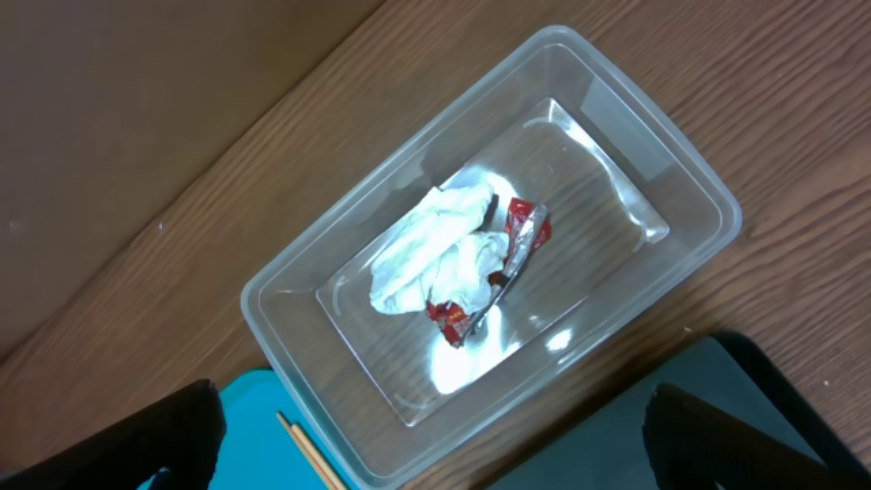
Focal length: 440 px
The lateral correction needed for the red snack wrapper at (445, 313) is to the right.
The left/right displacement of the wooden chopstick relative to the tool tip is 12 cm to the left.
The axial distance from the jaws to the red snack wrapper at (445, 313) is 24 cm.
The distance from the fingertips to the white napkin at (433, 264) is 28 cm.
The approach depth from the fingertips to the wooden chopstick is about 22 cm.
To bring the jaws onto the wooden chopstick vertically in the wrist view, the gripper should travel 28 cm down.
